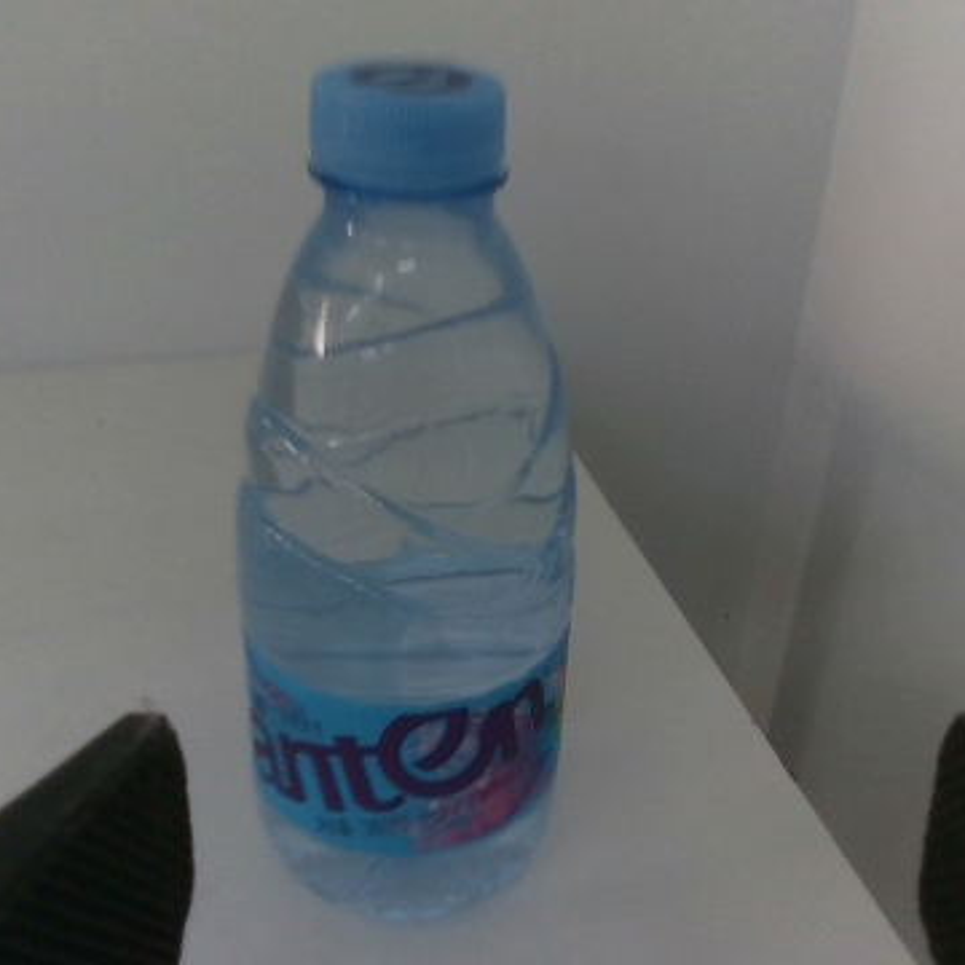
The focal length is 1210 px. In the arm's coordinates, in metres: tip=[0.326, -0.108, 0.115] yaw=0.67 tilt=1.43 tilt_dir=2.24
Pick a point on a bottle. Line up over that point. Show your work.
Bottle: pixel (408, 510)
Where the gripper would land: below the image
Error right in the image ~ -0.020 m
Error up in the image ~ 0.094 m
Image right, in the arm's axes = (cos(yaw), sin(yaw)) = (cos(0.67), sin(0.67)) = (0.784, 0.621)
Image up, in the arm's axes = (-sin(yaw), cos(yaw)) = (-0.621, 0.784)
Move = error right * image right + error up * image up = -0.020 * (0.784, 0.621) + 0.094 * (-0.621, 0.784) = (-0.074, 0.061) m
New position = tip + move = (0.326, -0.108) + (-0.074, 0.061) = (0.252, -0.047) m
Distance to move = sqrt((-0.074)**2 + 0.061**2) = 0.096 m
Lined up already (within 0.02 m)? 0.096 >= 0.02, so no
